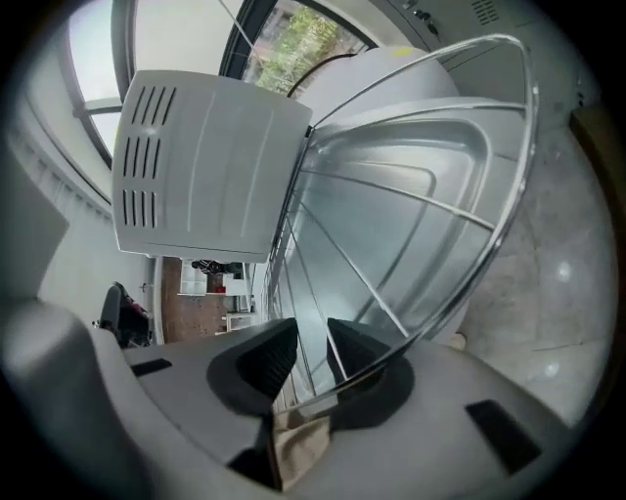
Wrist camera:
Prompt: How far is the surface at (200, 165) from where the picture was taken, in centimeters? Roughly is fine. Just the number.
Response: 14

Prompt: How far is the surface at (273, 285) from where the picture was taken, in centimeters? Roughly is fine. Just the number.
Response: 26

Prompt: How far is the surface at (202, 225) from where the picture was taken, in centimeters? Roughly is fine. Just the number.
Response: 17

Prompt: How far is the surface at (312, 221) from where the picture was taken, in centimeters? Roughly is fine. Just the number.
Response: 18

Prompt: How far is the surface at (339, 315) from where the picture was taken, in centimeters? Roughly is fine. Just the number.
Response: 13

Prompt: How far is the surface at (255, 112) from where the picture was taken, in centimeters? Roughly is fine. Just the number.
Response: 13

